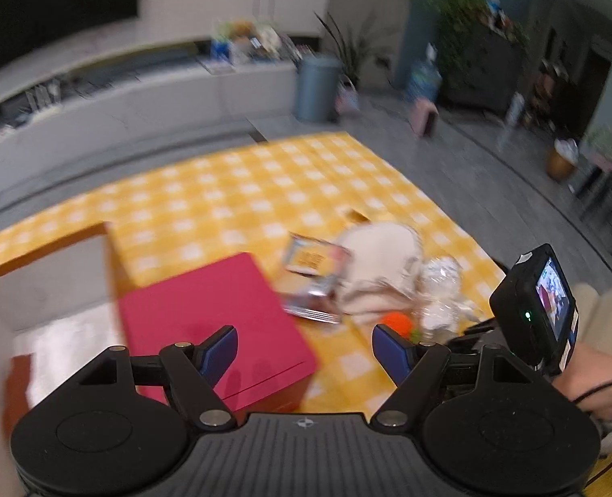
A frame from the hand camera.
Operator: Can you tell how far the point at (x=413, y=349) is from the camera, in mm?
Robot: 100 millimetres.
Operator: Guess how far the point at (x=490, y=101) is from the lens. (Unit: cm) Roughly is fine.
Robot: 249 centimetres.
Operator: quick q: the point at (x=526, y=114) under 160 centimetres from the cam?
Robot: No.
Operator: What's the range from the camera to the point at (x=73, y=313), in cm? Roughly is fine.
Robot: 29 centimetres.
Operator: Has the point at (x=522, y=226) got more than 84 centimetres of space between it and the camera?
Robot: Yes.
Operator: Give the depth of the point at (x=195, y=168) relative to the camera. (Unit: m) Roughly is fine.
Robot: 0.52 metres.
